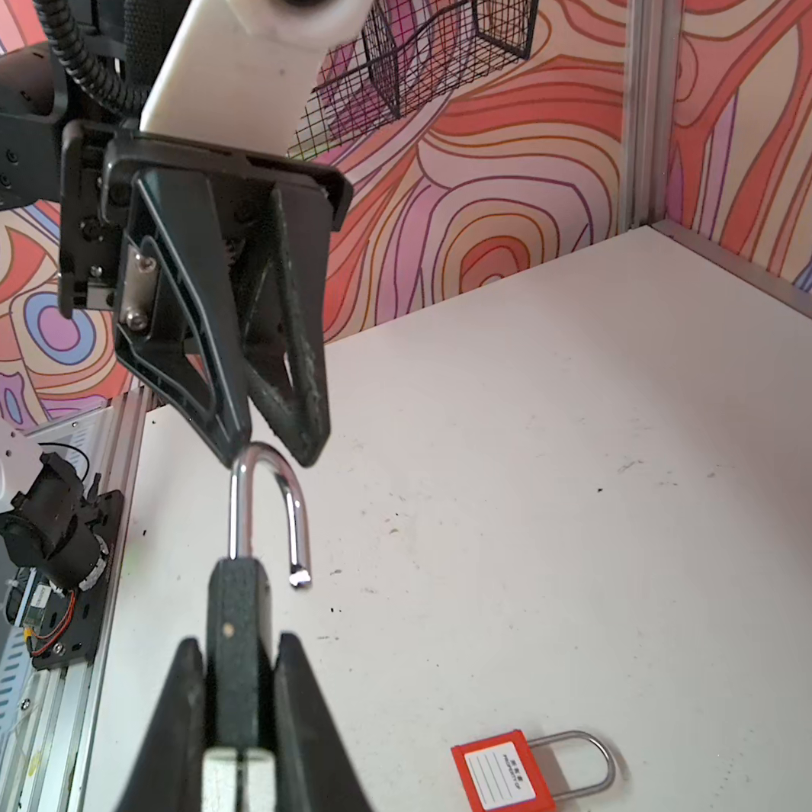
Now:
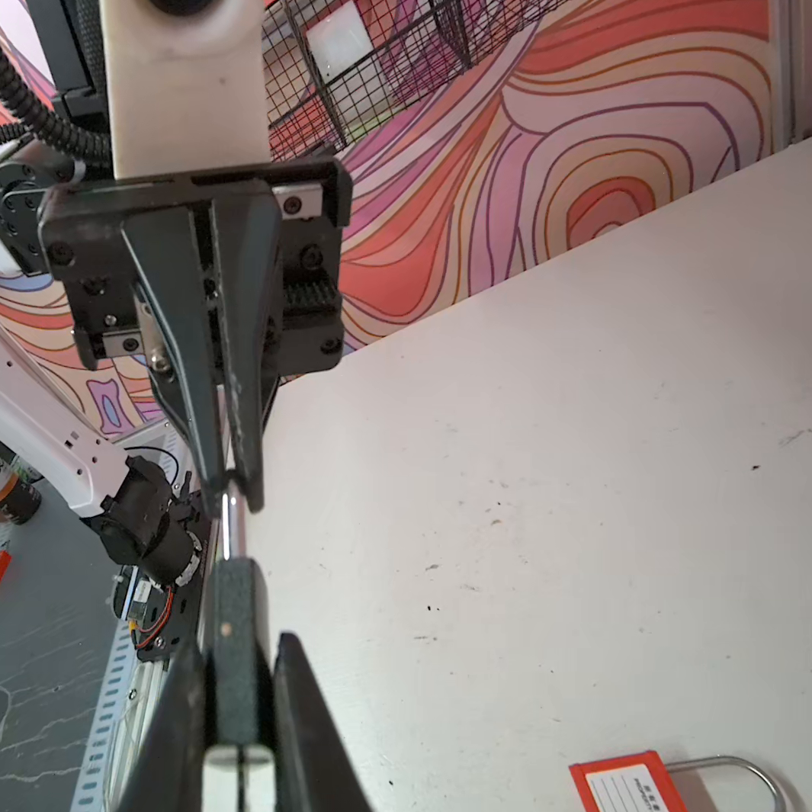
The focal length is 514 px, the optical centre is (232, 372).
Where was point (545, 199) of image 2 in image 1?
[445, 246]
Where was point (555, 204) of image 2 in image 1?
[452, 252]
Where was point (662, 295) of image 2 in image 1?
[534, 340]
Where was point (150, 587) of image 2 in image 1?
[50, 591]
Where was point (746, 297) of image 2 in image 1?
[597, 349]
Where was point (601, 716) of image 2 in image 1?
[478, 703]
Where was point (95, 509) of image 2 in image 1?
[4, 506]
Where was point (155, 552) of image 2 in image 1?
[61, 554]
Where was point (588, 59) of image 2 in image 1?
[489, 130]
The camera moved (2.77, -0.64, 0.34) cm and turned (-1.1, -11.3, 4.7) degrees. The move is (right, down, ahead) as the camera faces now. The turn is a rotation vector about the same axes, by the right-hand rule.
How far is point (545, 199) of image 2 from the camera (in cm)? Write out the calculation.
In image 1: (445, 246)
Lens distortion: small, but non-square pixels can throw off triangulation
Estimated depth ≈ 64.0 cm
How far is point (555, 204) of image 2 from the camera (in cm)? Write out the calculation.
In image 1: (452, 252)
Lens distortion: small, but non-square pixels can throw off triangulation
Estimated depth ≈ 64.2 cm
